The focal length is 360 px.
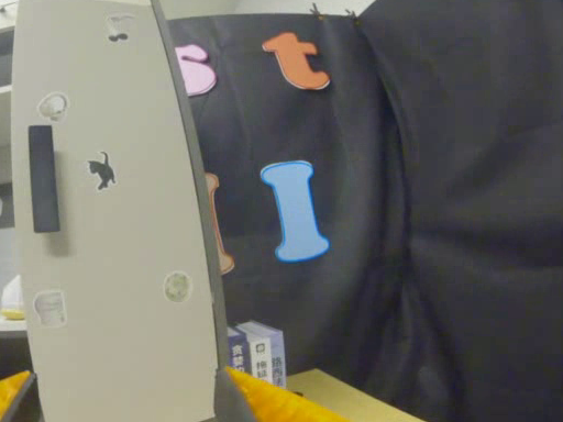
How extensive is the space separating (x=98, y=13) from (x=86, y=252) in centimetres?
45.7

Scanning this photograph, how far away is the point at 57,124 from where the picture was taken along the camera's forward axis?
36.3 centimetres

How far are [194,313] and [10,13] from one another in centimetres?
73.9

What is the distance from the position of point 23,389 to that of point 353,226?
1.049m

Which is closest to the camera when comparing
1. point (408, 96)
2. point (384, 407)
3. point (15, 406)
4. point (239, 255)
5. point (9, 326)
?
point (15, 406)

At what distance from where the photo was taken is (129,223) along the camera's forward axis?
410mm

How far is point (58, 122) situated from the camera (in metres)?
0.365

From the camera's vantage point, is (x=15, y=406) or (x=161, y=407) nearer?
(x=15, y=406)

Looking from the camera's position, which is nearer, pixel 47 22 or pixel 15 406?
pixel 15 406

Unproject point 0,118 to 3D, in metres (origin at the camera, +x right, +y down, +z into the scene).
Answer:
(-0.535, -0.233, 0.517)

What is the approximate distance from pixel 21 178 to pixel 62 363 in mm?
255

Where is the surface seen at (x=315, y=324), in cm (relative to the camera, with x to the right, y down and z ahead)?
(12.3, 37.5, 102.6)

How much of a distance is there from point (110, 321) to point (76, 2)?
57.7cm

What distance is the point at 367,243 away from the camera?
1.101 metres

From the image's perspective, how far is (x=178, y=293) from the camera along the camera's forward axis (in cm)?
44.0

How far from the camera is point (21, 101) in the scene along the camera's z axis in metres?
0.331

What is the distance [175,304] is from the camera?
0.432 meters

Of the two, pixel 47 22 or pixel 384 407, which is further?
pixel 384 407

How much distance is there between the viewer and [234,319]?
0.954 metres

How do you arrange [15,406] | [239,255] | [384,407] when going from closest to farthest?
[15,406]
[384,407]
[239,255]

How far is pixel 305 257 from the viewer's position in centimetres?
103.2

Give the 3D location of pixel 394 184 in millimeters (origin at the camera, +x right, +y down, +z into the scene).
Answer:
(394, -102, 1165)

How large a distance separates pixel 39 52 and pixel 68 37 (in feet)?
0.204
